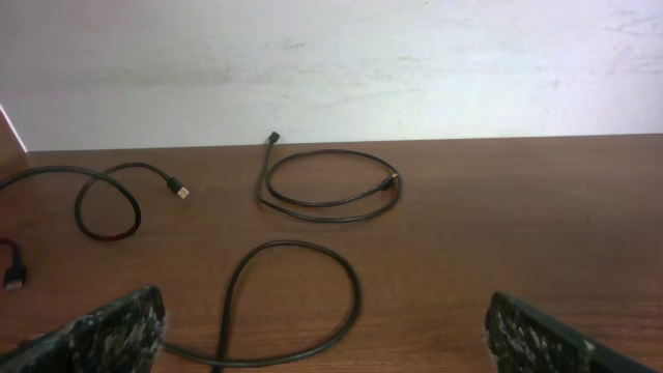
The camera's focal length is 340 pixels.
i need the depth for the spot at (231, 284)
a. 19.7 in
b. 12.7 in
b
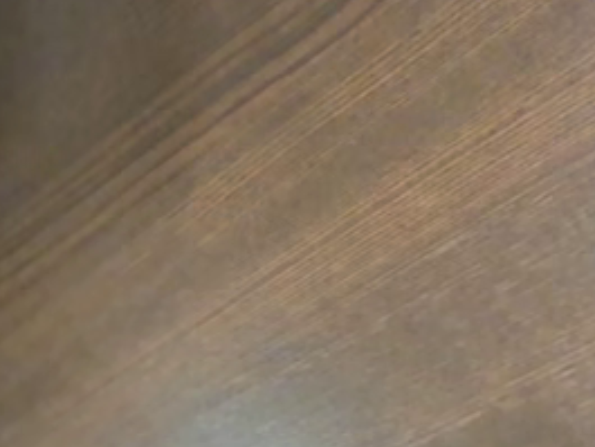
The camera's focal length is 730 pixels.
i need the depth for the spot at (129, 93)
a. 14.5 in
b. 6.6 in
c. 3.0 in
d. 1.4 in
a
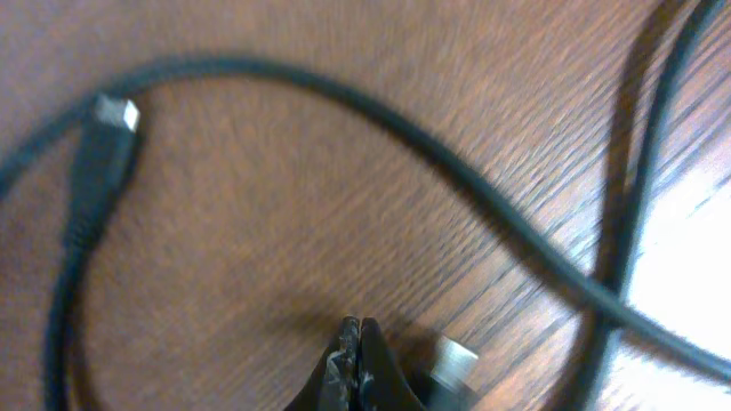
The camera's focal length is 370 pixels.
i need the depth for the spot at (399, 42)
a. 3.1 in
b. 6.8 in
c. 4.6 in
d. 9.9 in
c
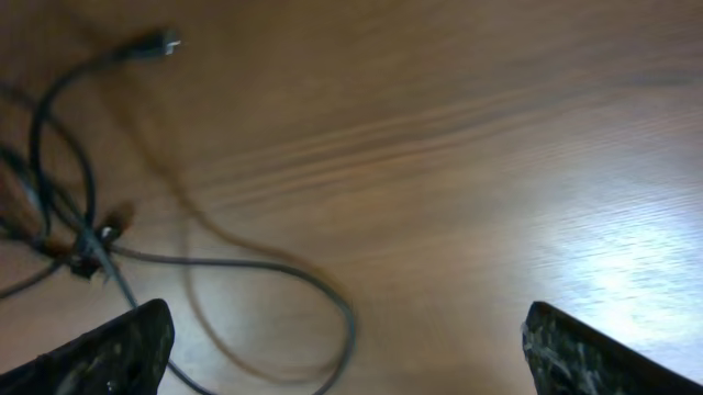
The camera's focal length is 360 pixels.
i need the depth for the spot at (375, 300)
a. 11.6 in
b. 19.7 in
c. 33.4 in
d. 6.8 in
a
